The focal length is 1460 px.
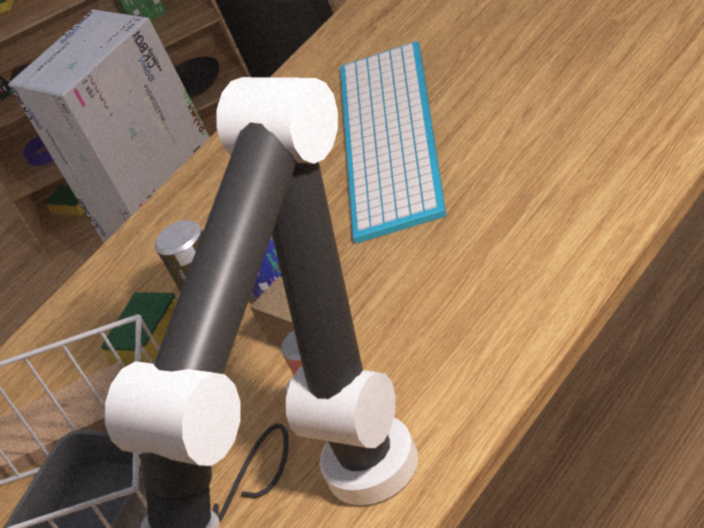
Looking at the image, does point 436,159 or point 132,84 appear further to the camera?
point 132,84

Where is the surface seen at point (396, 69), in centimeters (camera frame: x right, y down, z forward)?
(6.8, -29.9, 224.6)

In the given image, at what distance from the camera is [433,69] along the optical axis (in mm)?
2238

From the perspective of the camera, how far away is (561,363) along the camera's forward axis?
170.1 centimetres

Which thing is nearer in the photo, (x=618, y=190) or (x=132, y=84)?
(x=618, y=190)

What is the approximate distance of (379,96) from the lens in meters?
2.20

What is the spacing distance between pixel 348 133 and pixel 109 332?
472 mm

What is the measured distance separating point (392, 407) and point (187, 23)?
84.38 inches

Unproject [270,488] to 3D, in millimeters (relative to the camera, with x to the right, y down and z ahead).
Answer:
(-95, 261, 1701)

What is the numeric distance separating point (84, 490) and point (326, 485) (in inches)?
12.97

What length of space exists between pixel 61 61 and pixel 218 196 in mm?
1796

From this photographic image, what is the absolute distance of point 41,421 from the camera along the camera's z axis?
1902mm

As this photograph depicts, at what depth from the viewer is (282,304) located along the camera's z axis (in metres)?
1.84

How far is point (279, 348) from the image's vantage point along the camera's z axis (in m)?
1.88

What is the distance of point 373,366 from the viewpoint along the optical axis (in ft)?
5.90

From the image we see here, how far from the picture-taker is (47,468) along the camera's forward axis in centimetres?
178.2

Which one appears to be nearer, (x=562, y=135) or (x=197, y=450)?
(x=197, y=450)
